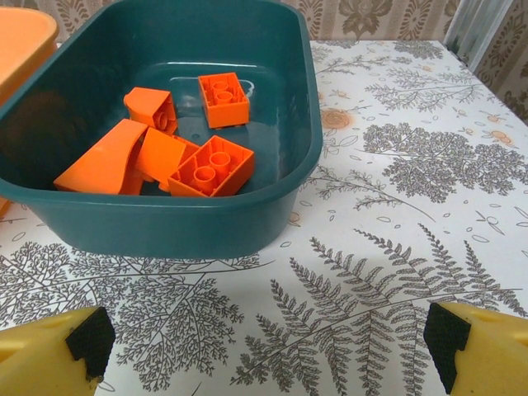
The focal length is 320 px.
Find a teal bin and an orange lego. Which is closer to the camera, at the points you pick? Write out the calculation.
Teal bin: at (158, 44), depth ≈ 29.5 cm
Orange lego: at (226, 103), depth ≈ 24.8 cm
Depths: 24.8 < 29.5
Closer to the camera: orange lego
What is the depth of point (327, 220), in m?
0.206
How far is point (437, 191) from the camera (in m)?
0.227
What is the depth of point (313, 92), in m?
0.182
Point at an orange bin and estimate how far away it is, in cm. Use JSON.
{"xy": [28, 30], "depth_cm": 24.6}
